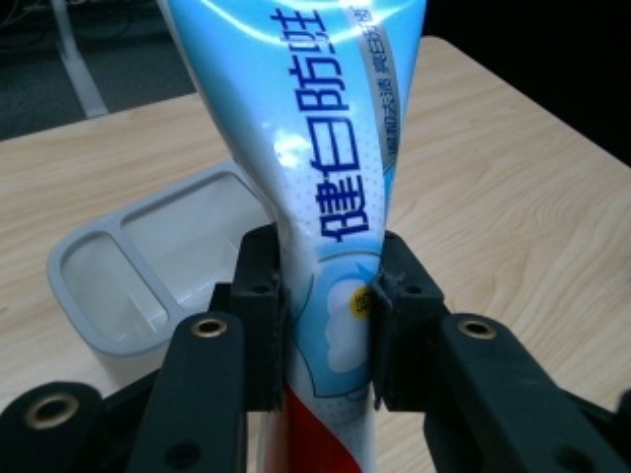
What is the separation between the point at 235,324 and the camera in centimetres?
7.1

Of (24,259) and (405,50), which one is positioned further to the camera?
(24,259)

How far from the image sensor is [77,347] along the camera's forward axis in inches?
10.71

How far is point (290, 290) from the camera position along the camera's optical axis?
8.6 centimetres

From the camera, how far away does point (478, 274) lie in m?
0.38

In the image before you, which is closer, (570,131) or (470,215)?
(470,215)

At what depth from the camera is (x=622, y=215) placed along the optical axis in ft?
1.54

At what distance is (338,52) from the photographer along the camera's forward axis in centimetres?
8.4

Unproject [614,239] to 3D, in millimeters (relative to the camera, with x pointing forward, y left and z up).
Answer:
(443, -290, -3)

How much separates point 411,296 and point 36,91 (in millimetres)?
1628

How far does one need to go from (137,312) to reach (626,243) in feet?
1.50

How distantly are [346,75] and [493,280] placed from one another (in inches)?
13.25

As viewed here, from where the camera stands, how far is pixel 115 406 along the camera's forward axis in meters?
0.06

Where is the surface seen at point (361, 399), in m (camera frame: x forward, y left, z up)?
(0.090, -0.009, -0.034)

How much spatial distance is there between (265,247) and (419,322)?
3.7cm

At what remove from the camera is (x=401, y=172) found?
1.455ft

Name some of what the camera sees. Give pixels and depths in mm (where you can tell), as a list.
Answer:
- empty two-compartment grey tray (144, 261)
- toothpaste tube (322, 148): 83 mm

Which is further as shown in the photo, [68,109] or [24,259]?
[68,109]
